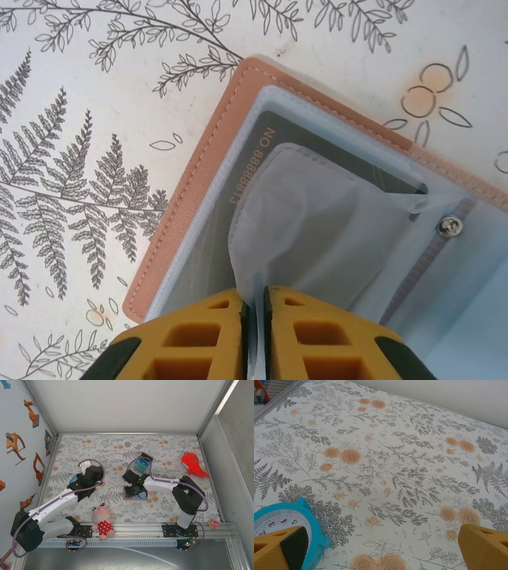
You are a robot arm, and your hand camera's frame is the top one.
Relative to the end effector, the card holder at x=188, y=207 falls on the left.
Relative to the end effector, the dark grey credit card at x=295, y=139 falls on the right.
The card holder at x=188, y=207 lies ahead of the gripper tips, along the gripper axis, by 2.8 centimeters.
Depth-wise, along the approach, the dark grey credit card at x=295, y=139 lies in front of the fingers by 2.6 centimeters.
